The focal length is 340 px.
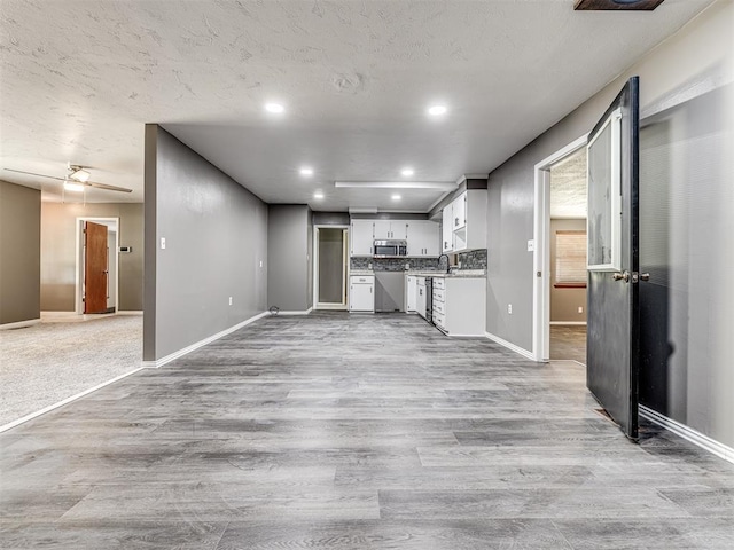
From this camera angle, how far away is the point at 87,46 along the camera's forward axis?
220 centimetres

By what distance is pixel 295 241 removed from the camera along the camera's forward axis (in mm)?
7469

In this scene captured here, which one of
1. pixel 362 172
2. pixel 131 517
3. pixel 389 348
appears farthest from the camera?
pixel 362 172

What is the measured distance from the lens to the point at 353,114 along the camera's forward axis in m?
3.11

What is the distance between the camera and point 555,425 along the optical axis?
2.10 metres

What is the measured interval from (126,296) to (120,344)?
12.7ft

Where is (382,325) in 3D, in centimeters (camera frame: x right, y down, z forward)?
(27, 88, 596)

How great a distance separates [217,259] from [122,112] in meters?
2.10

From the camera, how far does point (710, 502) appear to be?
55.1 inches

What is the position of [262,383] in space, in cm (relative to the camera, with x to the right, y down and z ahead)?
(-87, 90, 287)

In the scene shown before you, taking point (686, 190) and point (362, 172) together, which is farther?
point (362, 172)

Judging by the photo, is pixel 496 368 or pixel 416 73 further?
pixel 496 368

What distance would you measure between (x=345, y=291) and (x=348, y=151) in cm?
532

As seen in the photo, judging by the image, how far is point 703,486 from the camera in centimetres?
150

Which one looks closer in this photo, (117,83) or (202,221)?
(117,83)

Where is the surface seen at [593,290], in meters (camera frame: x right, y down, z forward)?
(1.72, 0.12, 2.62)

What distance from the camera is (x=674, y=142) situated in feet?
6.78

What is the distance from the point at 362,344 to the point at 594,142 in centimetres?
316

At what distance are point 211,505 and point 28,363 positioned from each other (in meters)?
3.45

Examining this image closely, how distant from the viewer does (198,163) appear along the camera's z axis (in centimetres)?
428

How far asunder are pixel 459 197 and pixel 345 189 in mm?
1905

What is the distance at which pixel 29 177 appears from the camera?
17.7 feet

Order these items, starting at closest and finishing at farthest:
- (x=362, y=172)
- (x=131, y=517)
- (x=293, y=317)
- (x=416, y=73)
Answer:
(x=131, y=517)
(x=416, y=73)
(x=362, y=172)
(x=293, y=317)
